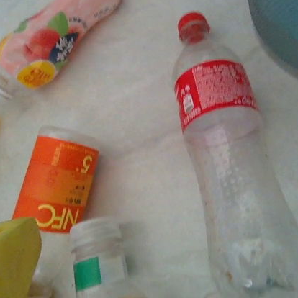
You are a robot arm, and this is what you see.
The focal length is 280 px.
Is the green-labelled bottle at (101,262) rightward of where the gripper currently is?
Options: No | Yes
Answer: No
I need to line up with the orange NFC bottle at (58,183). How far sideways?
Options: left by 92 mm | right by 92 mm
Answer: left by 92 mm
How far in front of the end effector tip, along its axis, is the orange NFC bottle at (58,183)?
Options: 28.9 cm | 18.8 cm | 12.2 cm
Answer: 12.2 cm
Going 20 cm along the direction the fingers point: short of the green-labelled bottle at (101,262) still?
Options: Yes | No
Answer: No
